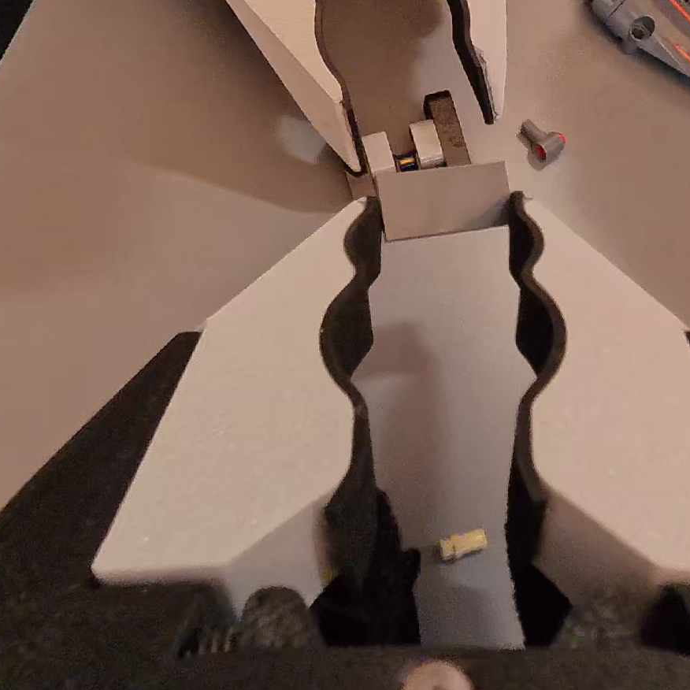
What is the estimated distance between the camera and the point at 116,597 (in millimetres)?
68

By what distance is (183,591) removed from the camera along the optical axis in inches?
2.67

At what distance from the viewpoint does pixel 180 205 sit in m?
0.207

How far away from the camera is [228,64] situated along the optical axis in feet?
0.724

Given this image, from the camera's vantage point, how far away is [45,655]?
0.212ft

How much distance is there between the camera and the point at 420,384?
0.615 ft

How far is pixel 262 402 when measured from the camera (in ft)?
0.279

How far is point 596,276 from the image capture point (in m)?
0.099

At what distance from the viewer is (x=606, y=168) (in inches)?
7.97
